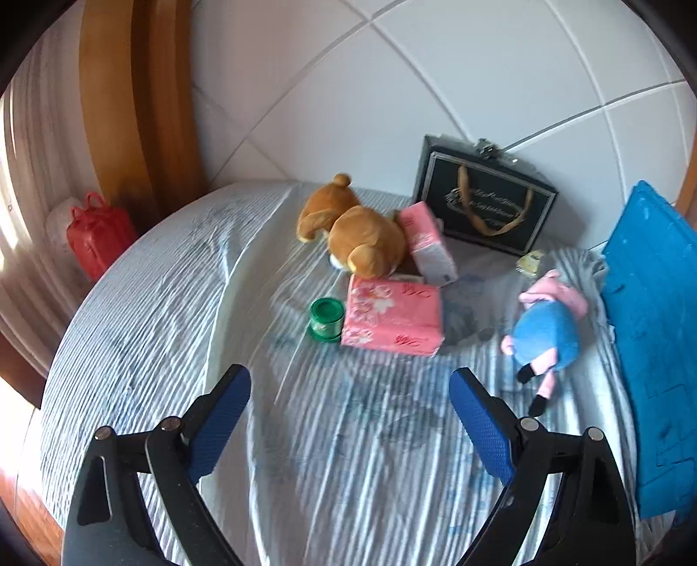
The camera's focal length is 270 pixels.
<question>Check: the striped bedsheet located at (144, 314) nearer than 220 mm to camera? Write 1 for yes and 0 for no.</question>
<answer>0</answer>
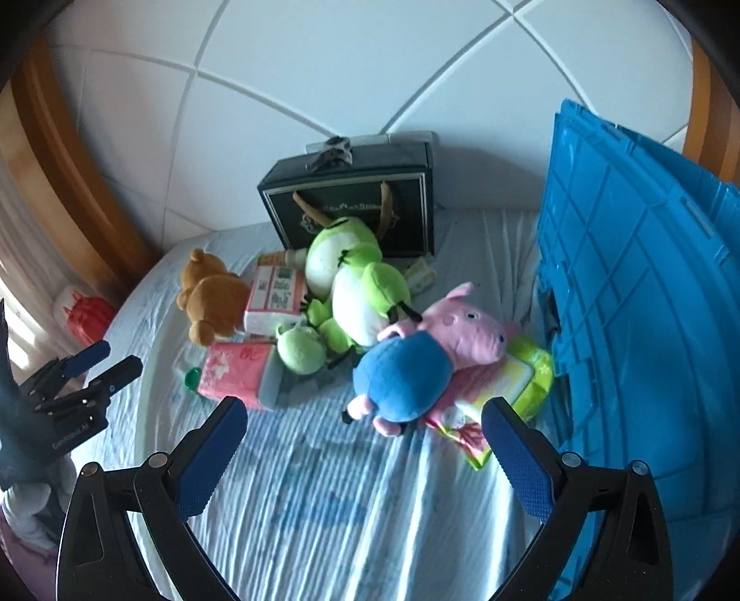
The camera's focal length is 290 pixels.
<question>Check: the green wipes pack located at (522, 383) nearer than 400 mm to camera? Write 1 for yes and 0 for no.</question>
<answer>1</answer>
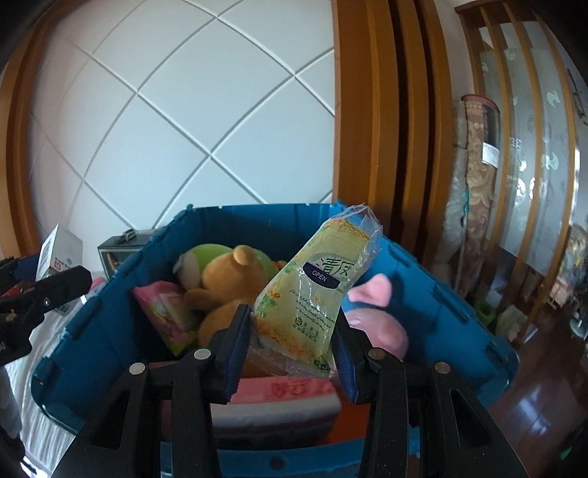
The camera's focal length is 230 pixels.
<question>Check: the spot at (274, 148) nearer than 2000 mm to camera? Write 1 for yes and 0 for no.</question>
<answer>1</answer>
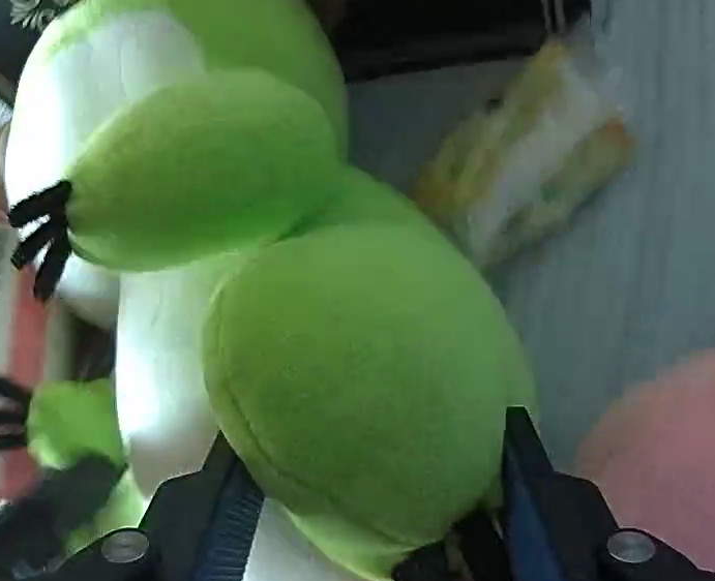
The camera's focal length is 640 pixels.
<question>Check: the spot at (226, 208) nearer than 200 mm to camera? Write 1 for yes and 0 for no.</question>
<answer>1</answer>
